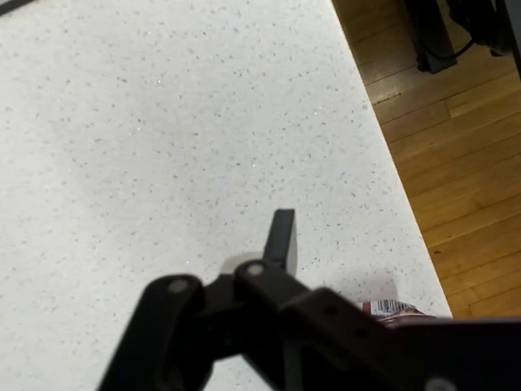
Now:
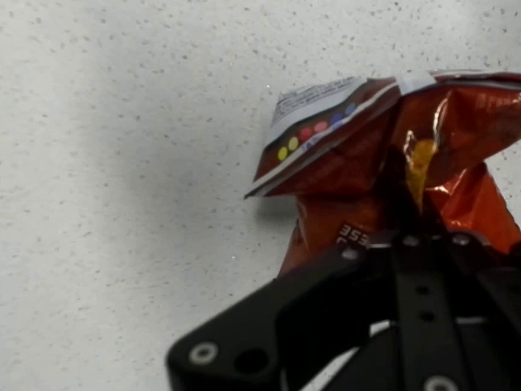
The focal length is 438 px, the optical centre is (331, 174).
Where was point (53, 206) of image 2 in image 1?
out of view
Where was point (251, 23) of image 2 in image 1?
hidden
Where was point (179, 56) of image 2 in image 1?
hidden
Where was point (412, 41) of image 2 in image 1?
[334, 275]
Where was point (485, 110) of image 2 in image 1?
out of view
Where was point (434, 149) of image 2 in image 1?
out of view
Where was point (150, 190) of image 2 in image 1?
out of view
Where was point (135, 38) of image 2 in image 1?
hidden
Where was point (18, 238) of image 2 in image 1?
out of view
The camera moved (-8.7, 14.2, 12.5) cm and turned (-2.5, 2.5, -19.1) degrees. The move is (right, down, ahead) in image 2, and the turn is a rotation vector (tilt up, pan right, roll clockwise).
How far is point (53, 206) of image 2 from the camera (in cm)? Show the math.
Match in image 1: out of view, so can't triangulate
Depth by eye ≈ 29.5 cm
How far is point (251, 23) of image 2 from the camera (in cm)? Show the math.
Match in image 1: hidden, so can't triangulate
Depth by eye ≈ 25.6 cm
